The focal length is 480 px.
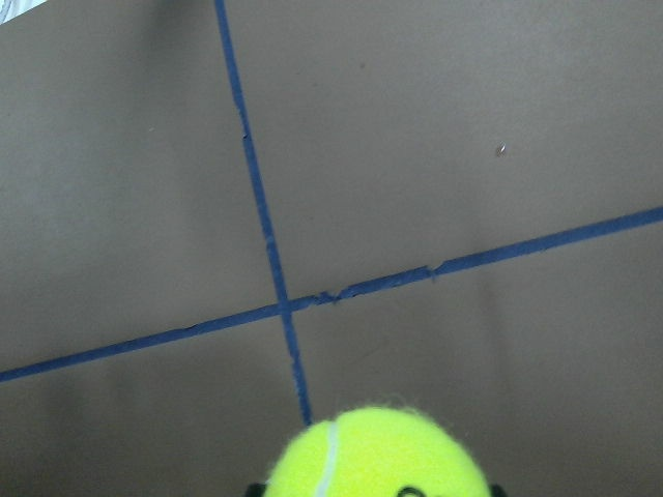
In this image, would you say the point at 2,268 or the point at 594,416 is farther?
the point at 2,268

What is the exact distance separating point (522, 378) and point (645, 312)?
0.311 ft

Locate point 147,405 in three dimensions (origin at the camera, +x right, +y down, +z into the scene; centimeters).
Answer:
(-16.9, 14.4, 43.6)

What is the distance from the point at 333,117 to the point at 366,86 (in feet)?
0.125

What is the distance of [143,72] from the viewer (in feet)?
1.579

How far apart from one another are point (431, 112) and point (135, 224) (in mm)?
294

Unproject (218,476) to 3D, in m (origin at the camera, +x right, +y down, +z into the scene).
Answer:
(-0.098, 0.196, 0.408)

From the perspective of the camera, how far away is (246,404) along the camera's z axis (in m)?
0.408

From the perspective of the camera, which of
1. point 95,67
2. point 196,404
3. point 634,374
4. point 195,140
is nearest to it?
point 634,374

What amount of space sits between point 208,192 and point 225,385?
0.175 metres

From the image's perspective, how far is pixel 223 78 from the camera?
0.452 meters

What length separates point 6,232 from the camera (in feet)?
1.674

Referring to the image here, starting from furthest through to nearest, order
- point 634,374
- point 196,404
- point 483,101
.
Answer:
1. point 196,404
2. point 483,101
3. point 634,374

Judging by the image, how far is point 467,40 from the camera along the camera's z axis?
388 millimetres

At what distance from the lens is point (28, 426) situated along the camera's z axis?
18.61 inches

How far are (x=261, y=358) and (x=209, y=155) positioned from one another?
19.2 centimetres

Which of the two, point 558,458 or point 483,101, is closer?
point 558,458

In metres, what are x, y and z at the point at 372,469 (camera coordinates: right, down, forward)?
(0.010, 0.056, 0.121)

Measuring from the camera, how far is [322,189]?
41.0 centimetres

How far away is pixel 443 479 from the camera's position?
0.122 meters

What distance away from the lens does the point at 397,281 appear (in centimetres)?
38.2

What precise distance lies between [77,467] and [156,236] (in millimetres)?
231

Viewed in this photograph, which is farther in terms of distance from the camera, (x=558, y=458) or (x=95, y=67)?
(x=95, y=67)
